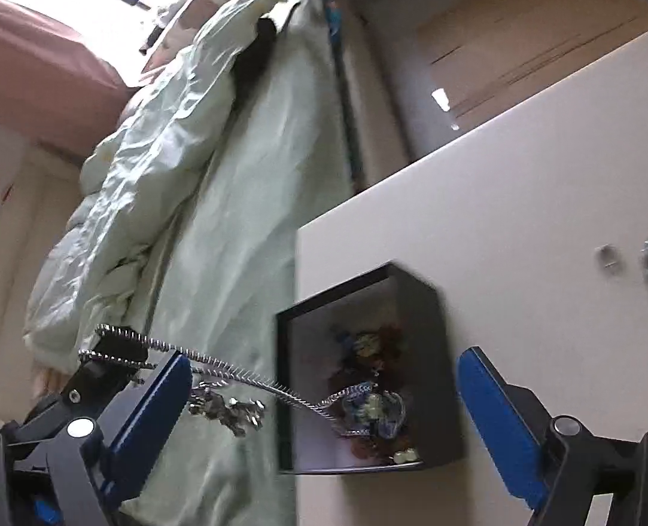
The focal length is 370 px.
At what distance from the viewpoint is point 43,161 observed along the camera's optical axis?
6.056ft

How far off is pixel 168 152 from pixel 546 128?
2.207 ft

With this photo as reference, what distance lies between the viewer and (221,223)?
1.752 ft

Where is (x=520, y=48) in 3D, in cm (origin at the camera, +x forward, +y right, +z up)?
(74.5, 51.9, 56.2)

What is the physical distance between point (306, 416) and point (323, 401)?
0.057 feet

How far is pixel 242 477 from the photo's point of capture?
0.308 meters

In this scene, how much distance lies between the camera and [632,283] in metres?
0.148

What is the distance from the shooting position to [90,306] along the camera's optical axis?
82.7 centimetres

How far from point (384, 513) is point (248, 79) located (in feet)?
2.419

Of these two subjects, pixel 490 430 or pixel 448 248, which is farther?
pixel 448 248

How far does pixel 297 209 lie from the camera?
1.374ft

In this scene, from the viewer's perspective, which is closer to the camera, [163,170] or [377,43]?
[163,170]

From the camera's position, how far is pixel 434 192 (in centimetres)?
27.2

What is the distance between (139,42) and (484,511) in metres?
2.649

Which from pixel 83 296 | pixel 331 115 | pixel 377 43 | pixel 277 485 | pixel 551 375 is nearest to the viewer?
pixel 551 375

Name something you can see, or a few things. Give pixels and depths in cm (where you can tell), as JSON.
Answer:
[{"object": "small ring", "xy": [607, 259]}, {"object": "box", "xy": [433, 354], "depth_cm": 20.2}, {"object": "white table", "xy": [531, 168], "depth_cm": 21.6}, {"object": "chain", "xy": [233, 375]}]

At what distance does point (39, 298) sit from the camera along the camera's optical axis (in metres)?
1.099

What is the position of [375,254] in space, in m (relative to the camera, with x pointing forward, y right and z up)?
(0.295, 0.041, 0.007)
